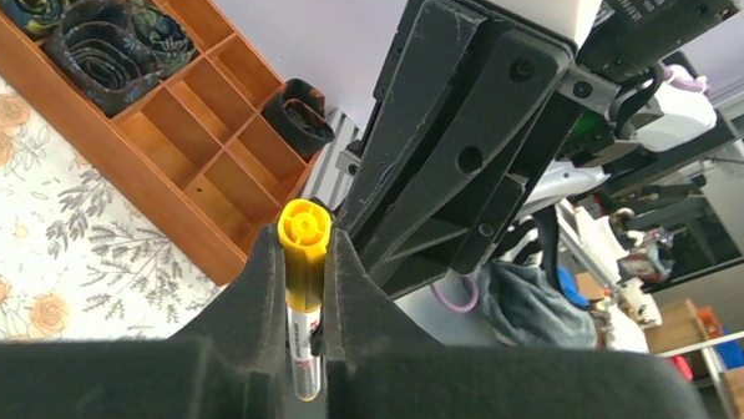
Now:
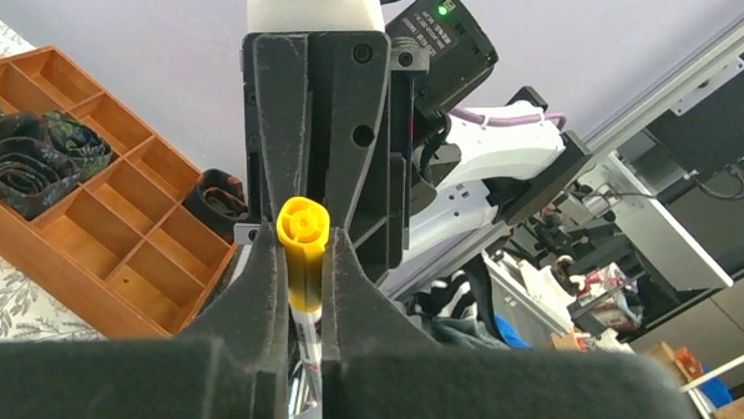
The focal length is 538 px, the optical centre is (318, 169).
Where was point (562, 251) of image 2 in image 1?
[625, 203]
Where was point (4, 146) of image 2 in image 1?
[85, 31]
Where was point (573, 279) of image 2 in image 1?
[631, 235]
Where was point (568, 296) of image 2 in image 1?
[622, 250]
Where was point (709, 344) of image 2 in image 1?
[733, 305]
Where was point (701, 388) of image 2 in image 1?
[715, 348]
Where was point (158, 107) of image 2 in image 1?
[237, 0]
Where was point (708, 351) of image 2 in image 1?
[730, 310]
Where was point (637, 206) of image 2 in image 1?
[736, 174]
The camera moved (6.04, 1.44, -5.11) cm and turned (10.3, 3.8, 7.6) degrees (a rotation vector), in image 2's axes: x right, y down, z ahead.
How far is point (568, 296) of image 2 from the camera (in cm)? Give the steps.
In image 1: (622, 250)
Lens distortion: small
With the camera's turn undone = (622, 250) rotated by (-10.3, -3.8, -7.6) degrees = (601, 308)
Shift in x = 601 - 568 = 33 px
Pixels from centre = 601 - 318 = 283 px
Depth = (focal length · move right - pixels from centre · move ahead) / shift = (538 · 6.04 - 283 · (-5.11)) / 33 = (3249.52 - (-1446.13)) / 33 = 4695.65 / 33 = 142.3 cm
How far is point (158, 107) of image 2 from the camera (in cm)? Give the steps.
In image 1: (237, 0)
Lens distortion: small
With the camera's turn undone = (237, 0) rotated by (-10.3, -3.8, -7.6) degrees = (189, 114)
Shift in x = 189 - 158 = 31 px
Pixels from centre = 189 - 318 = -129 px
Depth = (focal length · move right - pixels from centre · move ahead) / shift = (538 · 6.04 - (-129) · (-5.11)) / 31 = (3249.52 - 659.19) / 31 = 2590.33 / 31 = 83.6 cm
